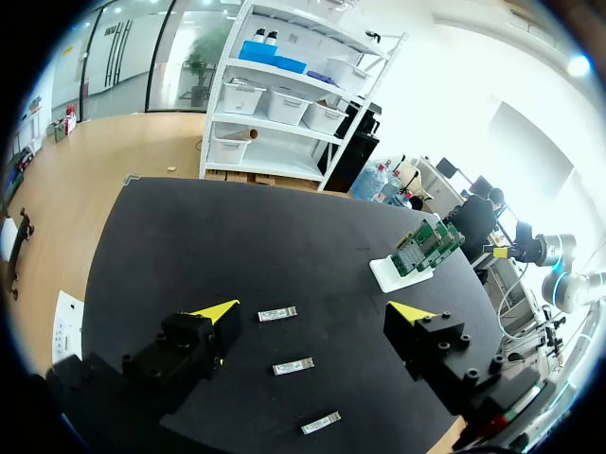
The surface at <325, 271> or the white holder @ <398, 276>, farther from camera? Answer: the white holder @ <398, 276>
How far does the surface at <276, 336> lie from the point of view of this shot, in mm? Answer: about 242 millimetres
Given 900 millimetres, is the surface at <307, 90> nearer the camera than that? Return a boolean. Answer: false
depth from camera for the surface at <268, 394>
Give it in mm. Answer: about 180 millimetres
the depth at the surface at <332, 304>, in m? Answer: about 0.316 metres
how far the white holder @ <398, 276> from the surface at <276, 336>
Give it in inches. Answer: about 12.2 inches
